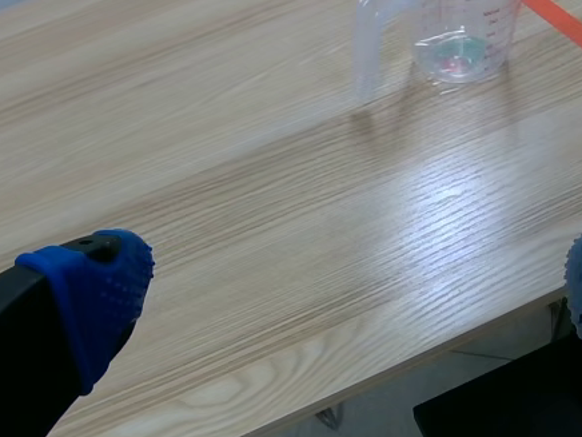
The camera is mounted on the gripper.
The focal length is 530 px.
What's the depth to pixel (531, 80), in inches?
15.2
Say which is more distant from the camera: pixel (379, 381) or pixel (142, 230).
pixel (142, 230)
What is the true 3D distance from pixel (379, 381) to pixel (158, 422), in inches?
5.0
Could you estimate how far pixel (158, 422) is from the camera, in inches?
11.5
